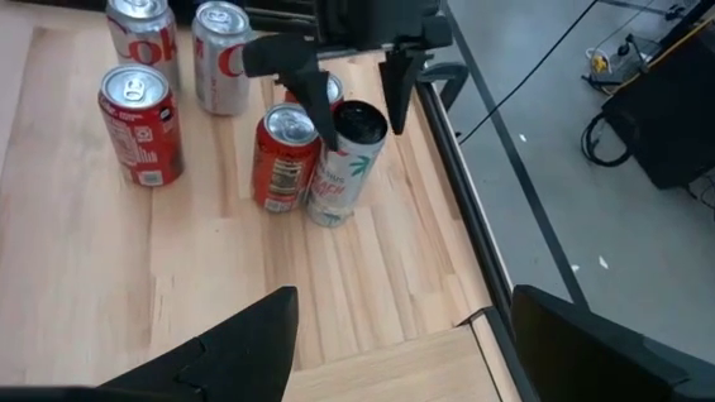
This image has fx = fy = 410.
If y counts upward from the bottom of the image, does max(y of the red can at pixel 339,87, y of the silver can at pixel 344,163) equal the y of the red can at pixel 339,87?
yes
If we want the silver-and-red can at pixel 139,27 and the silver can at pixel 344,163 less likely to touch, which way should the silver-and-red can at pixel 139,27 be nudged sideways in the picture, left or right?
left
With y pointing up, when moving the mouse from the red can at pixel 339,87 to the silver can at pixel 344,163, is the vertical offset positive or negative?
negative
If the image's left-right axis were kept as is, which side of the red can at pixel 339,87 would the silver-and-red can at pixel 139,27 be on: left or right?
left
